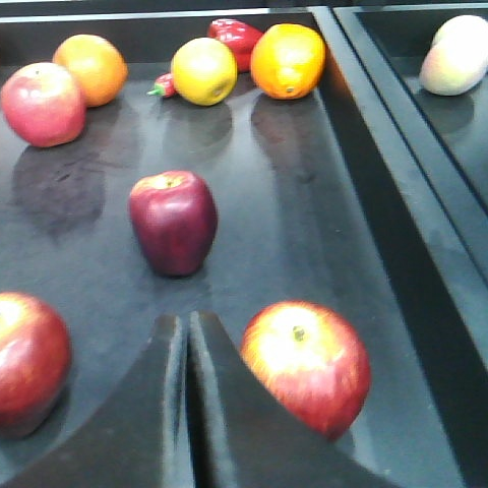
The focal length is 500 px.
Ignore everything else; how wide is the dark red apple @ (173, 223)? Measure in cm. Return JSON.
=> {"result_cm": 6.9}
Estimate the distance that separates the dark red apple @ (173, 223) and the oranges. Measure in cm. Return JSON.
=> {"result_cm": 34.7}
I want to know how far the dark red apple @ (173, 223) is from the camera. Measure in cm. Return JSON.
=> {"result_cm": 39.2}
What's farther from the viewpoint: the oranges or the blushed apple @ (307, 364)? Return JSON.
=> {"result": "oranges"}
